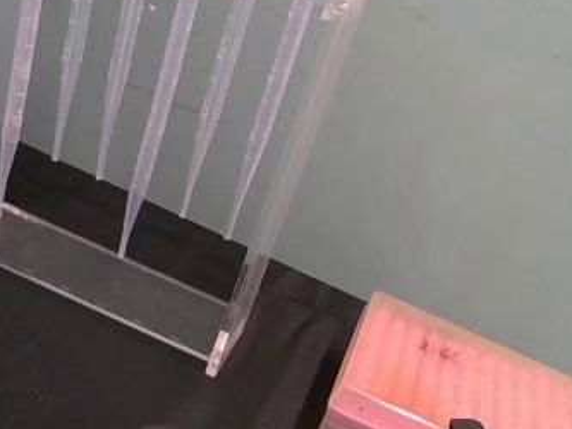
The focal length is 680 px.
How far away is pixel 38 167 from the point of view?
443 millimetres

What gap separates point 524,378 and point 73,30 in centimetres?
25.5

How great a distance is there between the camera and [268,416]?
316mm

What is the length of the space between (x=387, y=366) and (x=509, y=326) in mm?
525

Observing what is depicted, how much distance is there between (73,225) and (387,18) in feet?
1.297

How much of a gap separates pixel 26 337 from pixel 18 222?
0.081 metres

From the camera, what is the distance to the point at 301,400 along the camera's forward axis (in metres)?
0.331

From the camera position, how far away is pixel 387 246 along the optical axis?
0.757m

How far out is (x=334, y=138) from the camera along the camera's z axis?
0.721 metres

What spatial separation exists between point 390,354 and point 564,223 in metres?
0.470

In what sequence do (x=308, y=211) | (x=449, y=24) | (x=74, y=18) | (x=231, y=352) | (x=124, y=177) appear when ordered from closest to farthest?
(x=74, y=18)
(x=231, y=352)
(x=449, y=24)
(x=308, y=211)
(x=124, y=177)

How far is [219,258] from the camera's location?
413 millimetres

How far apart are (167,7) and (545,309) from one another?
51.9cm

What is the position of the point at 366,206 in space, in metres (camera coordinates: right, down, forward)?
(0.087, -0.008, 0.744)

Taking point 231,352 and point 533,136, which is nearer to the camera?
point 231,352

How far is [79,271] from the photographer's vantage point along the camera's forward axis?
14.05 inches

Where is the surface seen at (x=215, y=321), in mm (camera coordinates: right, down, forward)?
(-38, 57, 358)

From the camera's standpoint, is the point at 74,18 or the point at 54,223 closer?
the point at 74,18

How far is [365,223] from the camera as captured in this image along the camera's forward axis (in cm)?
75.3

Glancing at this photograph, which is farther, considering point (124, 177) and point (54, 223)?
point (124, 177)

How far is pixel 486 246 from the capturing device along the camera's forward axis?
72.6 cm

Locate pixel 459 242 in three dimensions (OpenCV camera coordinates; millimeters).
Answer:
(185, 31, 732)

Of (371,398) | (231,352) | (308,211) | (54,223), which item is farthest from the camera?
(308,211)
